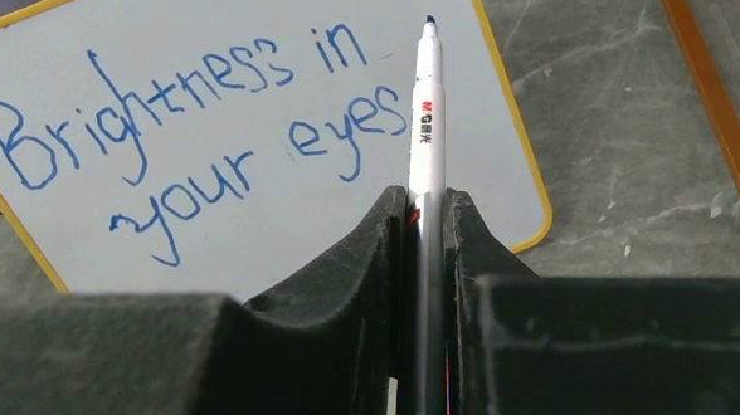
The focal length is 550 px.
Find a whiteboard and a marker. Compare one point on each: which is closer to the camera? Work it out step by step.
Whiteboard: at (173, 111), depth ≈ 35.8 cm
Marker: at (424, 400), depth ≈ 10.2 cm
Compare the depths: 10.2 < 35.8
Closer to the camera: marker
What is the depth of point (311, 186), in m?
0.381
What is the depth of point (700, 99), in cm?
45.7
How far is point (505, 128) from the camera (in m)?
0.381
